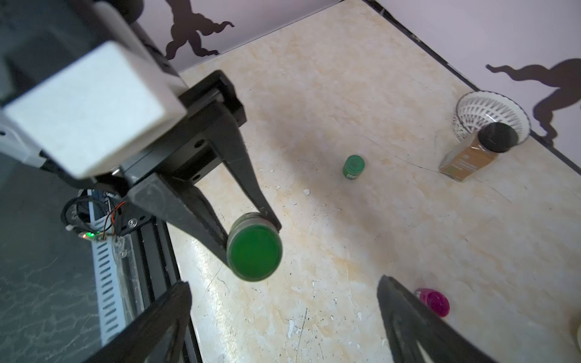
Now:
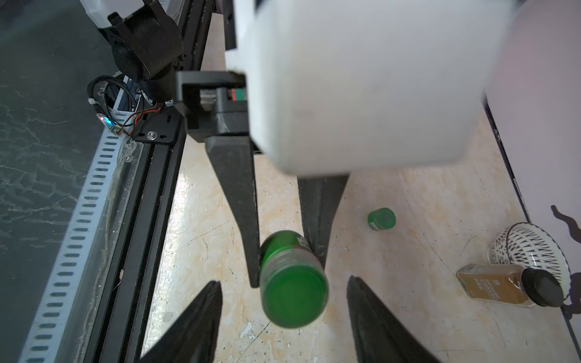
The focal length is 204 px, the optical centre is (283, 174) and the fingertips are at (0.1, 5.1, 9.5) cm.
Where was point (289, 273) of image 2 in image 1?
[239, 239]
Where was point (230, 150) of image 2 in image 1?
[147, 190]
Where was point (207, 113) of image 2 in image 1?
[126, 180]
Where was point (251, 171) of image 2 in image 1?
[173, 194]
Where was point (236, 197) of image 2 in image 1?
[175, 217]
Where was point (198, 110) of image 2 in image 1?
[119, 180]
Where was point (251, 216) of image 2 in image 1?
[194, 222]
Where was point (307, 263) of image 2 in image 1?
[249, 224]
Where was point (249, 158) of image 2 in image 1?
[164, 186]
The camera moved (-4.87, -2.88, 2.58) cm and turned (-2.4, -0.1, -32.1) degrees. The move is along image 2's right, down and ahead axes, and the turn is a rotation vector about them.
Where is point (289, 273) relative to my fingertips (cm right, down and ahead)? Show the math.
In image 1: (239, 239)
Lens distortion: small
Corrected for the turn = (239, 239) rotated by (2.4, 0.1, 32.1) degrees = (215, 197)
Shift in y = 197 - 273 = -76 px
Pixels from centre = 197 - 174 = 23 px
Depth = (focal length * move down - pixels from centre * move ahead) / shift = (204 * (-2.88) - 23 * 2.58) / (-76) = (-587.52 - 59.34) / (-76) = -646.86 / (-76) = 8.5 cm
Right of the camera ≈ 0.3 cm
Down from the camera ≈ 3.8 cm
From the fingertips = (right, down, depth) - fingertips = (0.3, 3.8, 8.5) - (0.1, 5.1, 9.5) = (0.2, -1.3, -1.0) cm
If I closed now, would that point be between the fingertips? maybe
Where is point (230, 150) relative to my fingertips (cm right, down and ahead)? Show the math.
In image 1: (147, 190)
Lens distortion: small
Corrected for the turn = (147, 190) rotated by (2.4, 0.1, 32.1) degrees = (161, 107)
Shift in x = 161 - 230 = -69 px
Pixels from centre = 161 - 283 = -122 px
Depth = (focal length * move right - pixels from centre * move ahead) / shift = (204 * (-4.87) - (-122) * 2.58) / (-69) = (-993.48 - (-314.76)) / (-69) = -678.72 / (-69) = 9.8 cm
Right of the camera = (x - centre x) * depth / focal length = (230 - 283) * 9.8 / 204 = -2.5 cm
Down from the camera = (y - centre y) * depth / focal length = (150 - 174) * 9.8 / 204 = -1.2 cm
From the fingertips = (right, down, depth) - fingertips = (-2.5, -1.2, 9.8) - (0.1, 5.1, 9.5) = (-2.6, -6.3, 0.3) cm
If I closed now, would that point be between the fingertips? no
